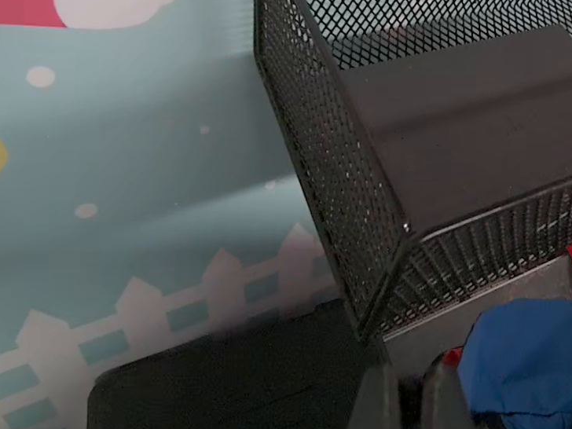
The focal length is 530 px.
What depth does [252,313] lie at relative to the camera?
520 mm

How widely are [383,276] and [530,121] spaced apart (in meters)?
0.12

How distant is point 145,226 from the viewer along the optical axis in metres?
0.39

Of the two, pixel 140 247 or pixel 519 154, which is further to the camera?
pixel 140 247

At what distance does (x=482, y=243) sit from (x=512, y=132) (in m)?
0.09

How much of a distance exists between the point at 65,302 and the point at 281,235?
15.2 cm

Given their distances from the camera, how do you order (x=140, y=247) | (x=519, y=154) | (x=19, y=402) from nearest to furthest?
(x=519, y=154), (x=140, y=247), (x=19, y=402)

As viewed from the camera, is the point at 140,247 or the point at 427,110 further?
the point at 140,247

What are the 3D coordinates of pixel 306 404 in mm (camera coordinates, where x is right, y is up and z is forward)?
(23, -139, 470)

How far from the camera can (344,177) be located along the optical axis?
18.3 cm

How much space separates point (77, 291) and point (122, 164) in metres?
0.11

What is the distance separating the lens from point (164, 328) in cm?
48.7

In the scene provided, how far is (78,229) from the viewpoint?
375 mm

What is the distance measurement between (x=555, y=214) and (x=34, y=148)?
27.1 cm

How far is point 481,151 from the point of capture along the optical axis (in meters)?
0.22

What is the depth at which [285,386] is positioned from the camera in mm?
479

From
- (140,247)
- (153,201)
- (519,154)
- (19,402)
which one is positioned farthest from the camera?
(19,402)

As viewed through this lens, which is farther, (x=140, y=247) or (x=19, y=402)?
(x=19, y=402)

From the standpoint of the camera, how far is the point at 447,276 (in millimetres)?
184

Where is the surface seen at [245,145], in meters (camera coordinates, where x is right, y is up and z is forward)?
(-0.024, 0.045, 0.369)

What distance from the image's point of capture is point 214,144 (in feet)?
1.18

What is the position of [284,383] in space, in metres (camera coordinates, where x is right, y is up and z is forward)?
(0.005, -0.126, 0.480)

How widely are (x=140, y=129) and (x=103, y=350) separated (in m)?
0.21
